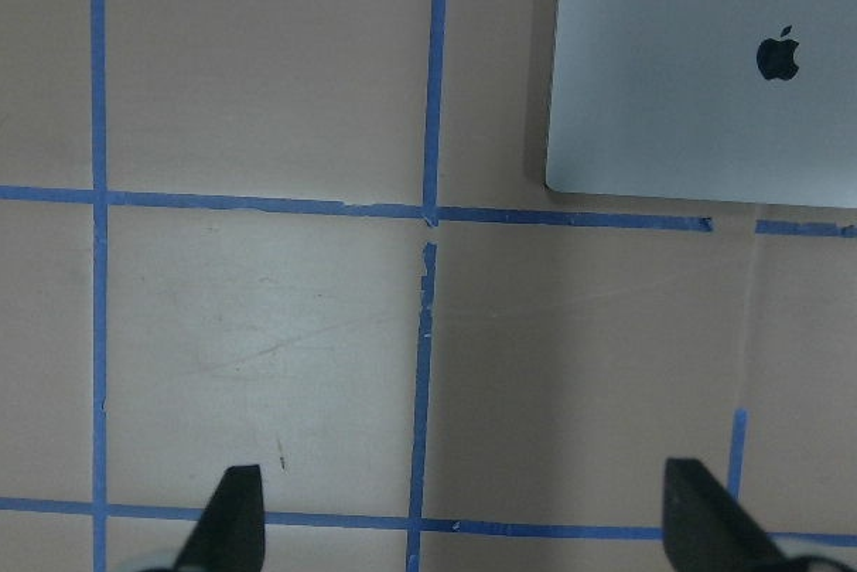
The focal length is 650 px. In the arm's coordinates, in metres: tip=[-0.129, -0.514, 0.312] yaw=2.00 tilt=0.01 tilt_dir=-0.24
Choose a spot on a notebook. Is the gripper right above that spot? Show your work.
Notebook: pixel (702, 40)
Where the gripper would land: (427, 270)
Offset right in the image ≈ 0.191 m
Offset up in the image ≈ 0.160 m
Image right, in the arm's axes = (cos(yaw), sin(yaw)) = (cos(2.00), sin(2.00)) = (-0.416, 0.909)
Image up, in the arm's axes = (-sin(yaw), cos(yaw)) = (-0.909, -0.416)
Move = offset right · image right + offset up · image up = 0.191 · (-0.416, 0.909) + 0.160 · (-0.909, -0.416) = (-0.225, 0.107) m
New position = tip + move = (-0.129, -0.514) + (-0.225, 0.107) = (-0.354, -0.407) m
Length of the move = √((-0.225)² + 0.107²) = 0.249 m
Lined up (within 0.02 m)? 0.249 ≥ 0.02, so no
